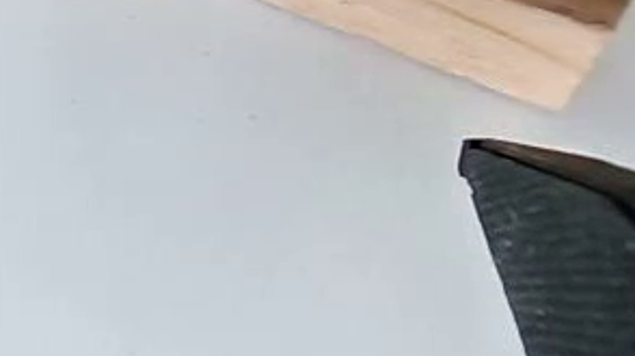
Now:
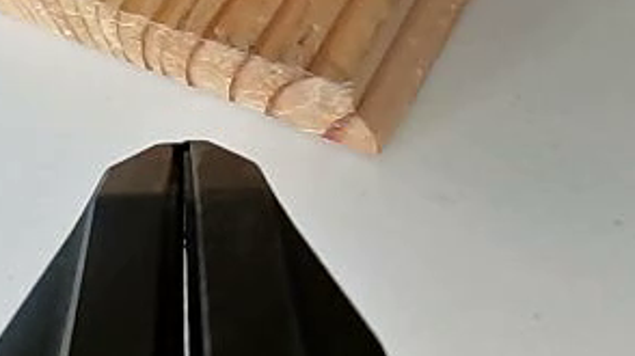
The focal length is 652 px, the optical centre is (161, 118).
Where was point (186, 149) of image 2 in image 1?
on the gripper
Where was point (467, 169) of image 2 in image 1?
out of view
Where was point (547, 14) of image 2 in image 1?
out of view
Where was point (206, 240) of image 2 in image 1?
on the gripper
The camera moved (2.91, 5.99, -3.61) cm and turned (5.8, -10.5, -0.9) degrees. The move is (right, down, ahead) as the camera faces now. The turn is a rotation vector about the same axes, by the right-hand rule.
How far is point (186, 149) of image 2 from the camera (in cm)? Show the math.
Match in image 1: it moves with the camera, so can't triangulate
Depth by eye ≈ 9.2 cm
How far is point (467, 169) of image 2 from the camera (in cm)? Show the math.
Match in image 1: out of view, so can't triangulate
Depth by eye ≈ 11.4 cm
